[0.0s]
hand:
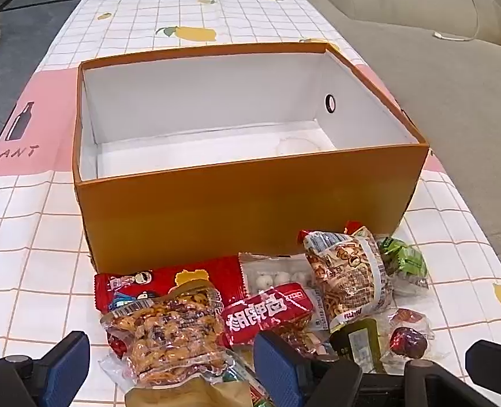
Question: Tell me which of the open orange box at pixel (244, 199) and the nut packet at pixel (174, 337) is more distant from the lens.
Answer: I'd go with the open orange box.

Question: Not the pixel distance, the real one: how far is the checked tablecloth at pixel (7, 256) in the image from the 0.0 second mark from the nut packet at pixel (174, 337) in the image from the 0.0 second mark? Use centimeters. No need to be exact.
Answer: My estimate is 20 cm.

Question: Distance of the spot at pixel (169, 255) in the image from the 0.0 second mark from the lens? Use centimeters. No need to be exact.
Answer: It's 36 cm away.

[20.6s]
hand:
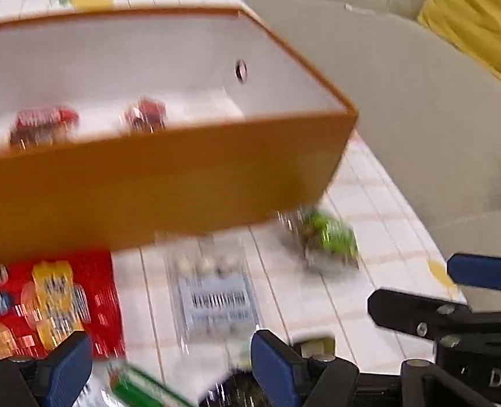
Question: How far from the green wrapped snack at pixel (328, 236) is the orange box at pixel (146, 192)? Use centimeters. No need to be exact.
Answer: Approximately 14 cm.

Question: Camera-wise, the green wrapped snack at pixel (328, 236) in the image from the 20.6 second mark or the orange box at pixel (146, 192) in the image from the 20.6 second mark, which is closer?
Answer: The orange box is nearer.

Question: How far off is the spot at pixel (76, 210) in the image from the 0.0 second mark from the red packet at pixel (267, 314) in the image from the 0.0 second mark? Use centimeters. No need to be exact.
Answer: 23 cm or so.

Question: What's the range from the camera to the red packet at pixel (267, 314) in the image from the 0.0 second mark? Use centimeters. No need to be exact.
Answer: About 32 cm from the camera.

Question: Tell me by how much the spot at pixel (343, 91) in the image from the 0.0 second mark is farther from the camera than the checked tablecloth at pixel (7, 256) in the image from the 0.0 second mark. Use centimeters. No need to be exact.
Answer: Just about 13 cm.

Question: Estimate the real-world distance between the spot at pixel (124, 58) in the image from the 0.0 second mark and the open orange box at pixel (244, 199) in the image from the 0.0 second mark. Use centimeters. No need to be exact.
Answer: About 23 cm apart.

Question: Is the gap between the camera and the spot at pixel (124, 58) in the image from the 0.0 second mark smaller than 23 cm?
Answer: No

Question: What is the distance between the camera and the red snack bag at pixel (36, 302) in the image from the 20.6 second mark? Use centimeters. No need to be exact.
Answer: Depth: 25 cm.

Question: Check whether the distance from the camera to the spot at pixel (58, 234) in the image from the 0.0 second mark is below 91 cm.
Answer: Yes

